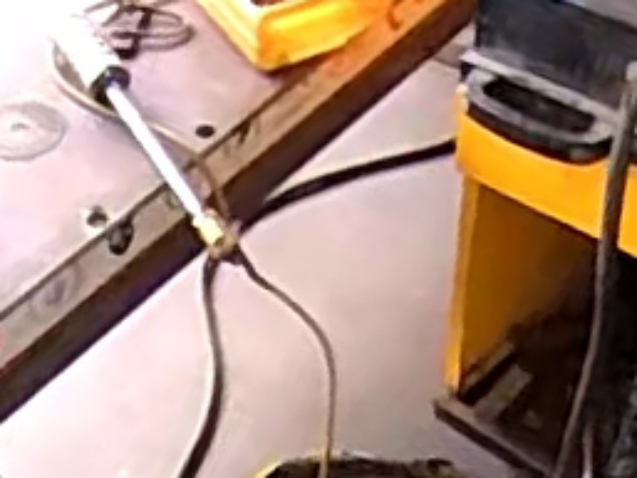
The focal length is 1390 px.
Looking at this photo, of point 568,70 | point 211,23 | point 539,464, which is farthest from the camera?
point 539,464

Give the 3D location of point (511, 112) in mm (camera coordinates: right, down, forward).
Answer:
(179, -117, 1326)

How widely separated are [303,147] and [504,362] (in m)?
0.361

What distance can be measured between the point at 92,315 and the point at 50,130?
198mm

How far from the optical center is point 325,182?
2.343 meters

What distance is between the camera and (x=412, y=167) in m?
2.259

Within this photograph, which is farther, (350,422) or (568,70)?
(350,422)

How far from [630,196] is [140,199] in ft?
1.517

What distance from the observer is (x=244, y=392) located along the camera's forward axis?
6.537 feet

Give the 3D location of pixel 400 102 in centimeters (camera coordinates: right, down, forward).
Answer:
(13.1, -22.0, 229.0)

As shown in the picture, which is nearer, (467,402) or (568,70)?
(568,70)

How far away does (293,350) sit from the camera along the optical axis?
77.28 inches

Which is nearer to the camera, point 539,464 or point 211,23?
point 211,23

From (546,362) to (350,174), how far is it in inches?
27.06

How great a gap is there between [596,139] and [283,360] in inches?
31.51

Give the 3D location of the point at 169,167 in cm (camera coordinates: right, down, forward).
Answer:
(-14.2, -6.9, 132.5)

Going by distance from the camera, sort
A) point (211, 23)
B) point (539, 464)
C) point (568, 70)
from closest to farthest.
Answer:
point (568, 70), point (211, 23), point (539, 464)

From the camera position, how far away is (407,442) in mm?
1758

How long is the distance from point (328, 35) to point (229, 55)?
0.115 meters

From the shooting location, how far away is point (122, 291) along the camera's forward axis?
4.603 ft

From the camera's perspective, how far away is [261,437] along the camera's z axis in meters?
1.982

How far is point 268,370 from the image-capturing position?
77.76 inches

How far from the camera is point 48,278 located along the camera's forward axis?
48.54 inches
